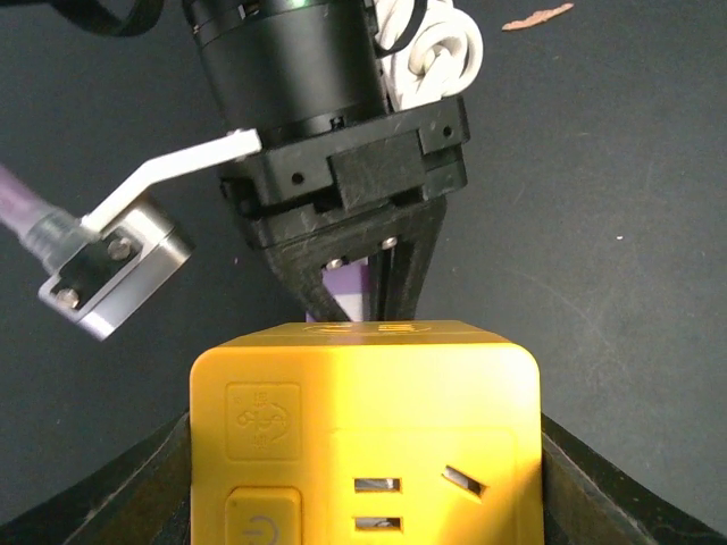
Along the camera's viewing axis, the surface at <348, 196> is 121 millimeters out.
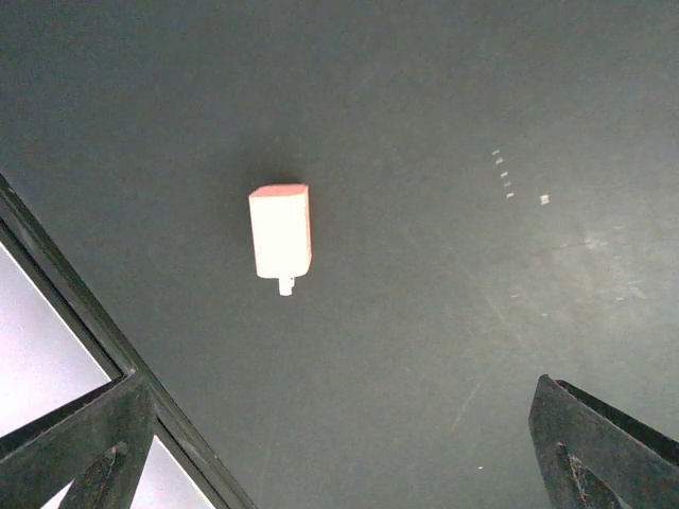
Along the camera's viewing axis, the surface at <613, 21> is 217 millimeters out.
